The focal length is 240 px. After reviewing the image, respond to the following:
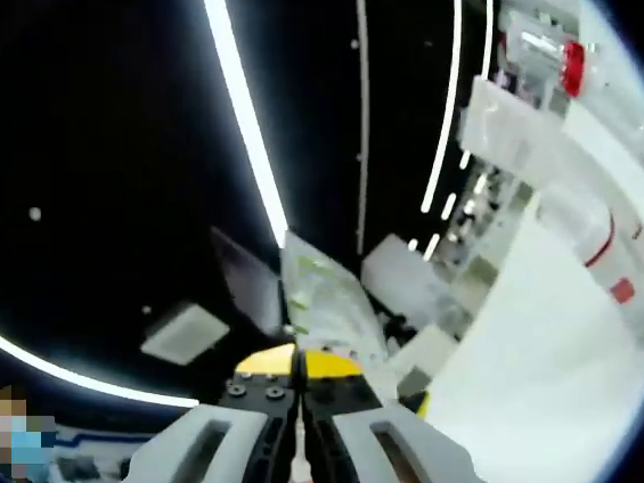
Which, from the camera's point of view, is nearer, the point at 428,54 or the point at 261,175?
the point at 261,175

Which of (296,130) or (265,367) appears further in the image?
(296,130)

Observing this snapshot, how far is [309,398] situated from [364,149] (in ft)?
10.630

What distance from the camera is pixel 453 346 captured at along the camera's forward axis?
1712mm

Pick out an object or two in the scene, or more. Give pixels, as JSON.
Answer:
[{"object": "thin packet", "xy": [323, 295]}, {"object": "red cap", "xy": [571, 67]}]

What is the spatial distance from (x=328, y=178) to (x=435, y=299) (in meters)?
2.795

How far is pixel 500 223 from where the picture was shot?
2.071m

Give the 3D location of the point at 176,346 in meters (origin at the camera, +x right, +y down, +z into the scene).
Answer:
(-1.787, 1.325, 2.399)

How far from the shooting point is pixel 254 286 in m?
0.909

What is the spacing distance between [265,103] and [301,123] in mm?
528

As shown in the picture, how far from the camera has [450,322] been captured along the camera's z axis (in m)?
3.111

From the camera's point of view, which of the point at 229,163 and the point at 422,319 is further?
the point at 422,319

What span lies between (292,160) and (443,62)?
11.429ft

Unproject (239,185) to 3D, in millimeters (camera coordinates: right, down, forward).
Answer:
(-822, -574, 2299)

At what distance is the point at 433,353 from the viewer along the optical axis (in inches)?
67.96

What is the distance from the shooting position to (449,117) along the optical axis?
150.14 inches

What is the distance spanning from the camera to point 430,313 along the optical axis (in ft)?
12.441

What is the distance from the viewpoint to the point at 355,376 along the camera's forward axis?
0.083 meters
